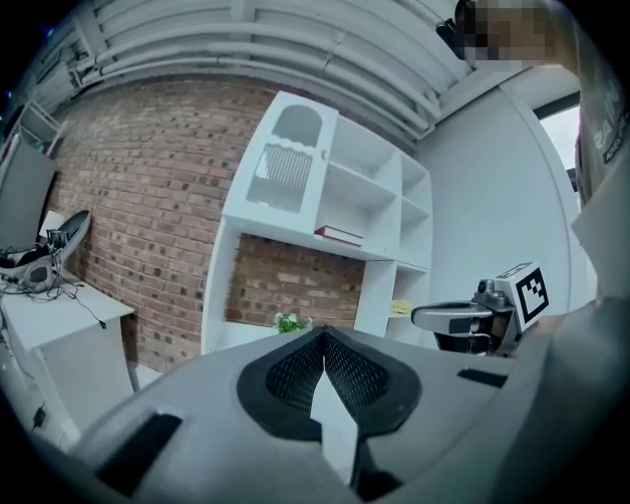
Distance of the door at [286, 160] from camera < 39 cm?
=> No
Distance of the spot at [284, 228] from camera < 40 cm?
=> No
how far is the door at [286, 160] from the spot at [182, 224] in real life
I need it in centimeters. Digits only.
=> 61.7
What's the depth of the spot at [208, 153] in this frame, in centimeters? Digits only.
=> 66.8
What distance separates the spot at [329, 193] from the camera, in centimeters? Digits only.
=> 78.4
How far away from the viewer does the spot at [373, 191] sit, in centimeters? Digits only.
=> 68.2
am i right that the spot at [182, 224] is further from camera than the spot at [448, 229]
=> No
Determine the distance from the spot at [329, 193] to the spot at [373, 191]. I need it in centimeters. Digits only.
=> 23.2
